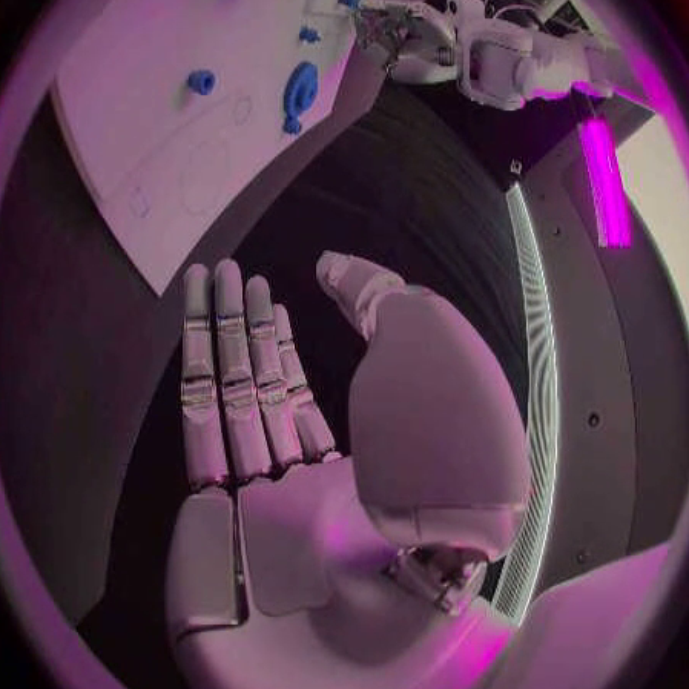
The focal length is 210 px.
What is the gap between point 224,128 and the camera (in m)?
0.129

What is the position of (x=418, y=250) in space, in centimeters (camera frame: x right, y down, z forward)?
(36.2, -36.6, 94.4)

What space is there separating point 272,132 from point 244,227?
13.1 cm

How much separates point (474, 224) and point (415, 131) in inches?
29.07

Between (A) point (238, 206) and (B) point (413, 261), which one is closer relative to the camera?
(A) point (238, 206)

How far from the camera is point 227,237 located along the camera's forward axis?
255 mm

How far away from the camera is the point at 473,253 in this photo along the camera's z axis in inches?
46.15

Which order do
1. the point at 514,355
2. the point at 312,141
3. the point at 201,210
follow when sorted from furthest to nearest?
the point at 514,355 → the point at 312,141 → the point at 201,210

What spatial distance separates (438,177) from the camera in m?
1.184

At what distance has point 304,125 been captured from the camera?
0.258 m

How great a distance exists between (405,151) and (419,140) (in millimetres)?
302

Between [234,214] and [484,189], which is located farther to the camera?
[484,189]

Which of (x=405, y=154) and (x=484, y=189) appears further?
(x=484, y=189)

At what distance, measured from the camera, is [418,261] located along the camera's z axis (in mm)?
931

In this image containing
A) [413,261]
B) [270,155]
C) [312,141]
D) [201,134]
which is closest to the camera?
[201,134]

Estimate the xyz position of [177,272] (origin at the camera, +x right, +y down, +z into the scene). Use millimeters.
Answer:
(-187, -64, 182)

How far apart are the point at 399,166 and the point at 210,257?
1.191 m

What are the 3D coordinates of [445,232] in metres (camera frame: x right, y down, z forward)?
(0.599, -0.527, 1.074)

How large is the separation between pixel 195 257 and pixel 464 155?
236.6cm

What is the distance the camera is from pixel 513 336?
1248mm

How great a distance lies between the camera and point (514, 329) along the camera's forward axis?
50.44 inches

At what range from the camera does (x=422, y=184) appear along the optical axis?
3.539 feet

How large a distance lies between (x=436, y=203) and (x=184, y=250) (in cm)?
133.8
